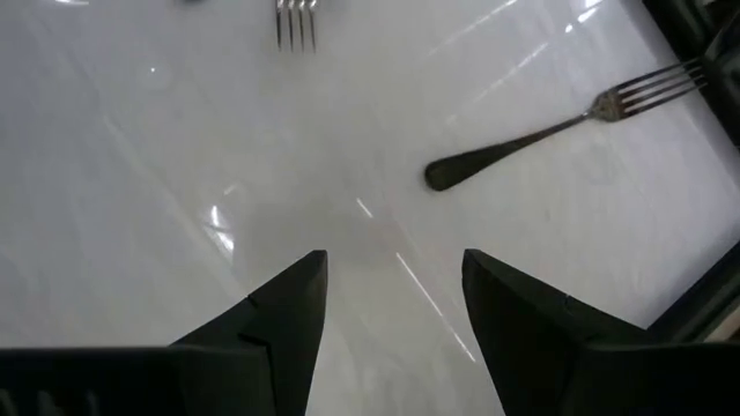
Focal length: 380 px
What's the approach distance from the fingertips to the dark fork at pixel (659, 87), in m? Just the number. 0.195
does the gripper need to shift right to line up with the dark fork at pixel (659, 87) yes
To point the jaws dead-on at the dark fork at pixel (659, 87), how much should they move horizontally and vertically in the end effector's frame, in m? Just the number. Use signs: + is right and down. [0.204, -0.041]
